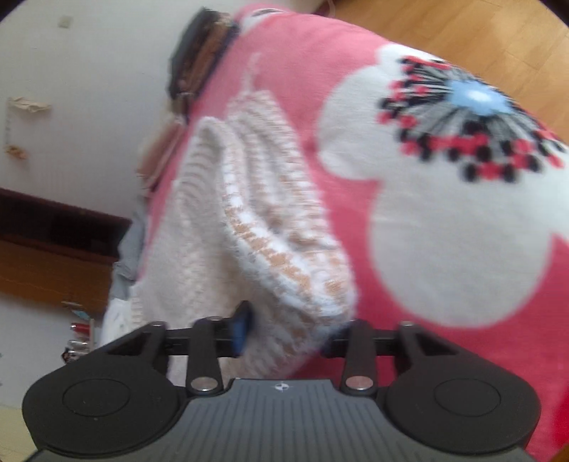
Based on this photo, what's the distance between the point at <100, 241> and the point at <361, 339> in cm? Reply in plain English.
=> About 344 cm, straight-line.
How far into the scene is the point at <87, 221>, counting from the camera in cm? Reply in plain English.
=> 216 cm or so.
Of the two, the point at <94, 74> and the point at <361, 339>, which one is farther back? Reply in plain English.
=> The point at <94, 74> is farther.
What's the additional depth of the point at <78, 106> compared with the point at <430, 141> in cm? Reply in plain English.
=> About 101 cm further away.
Camera-to-point at <471, 345> range in cm? Reply in plain English.
=> Approximately 9 cm.
camera to the point at <100, 241> distance pls
I need it in cm. Reply in plain English.
=> That's 268 cm.
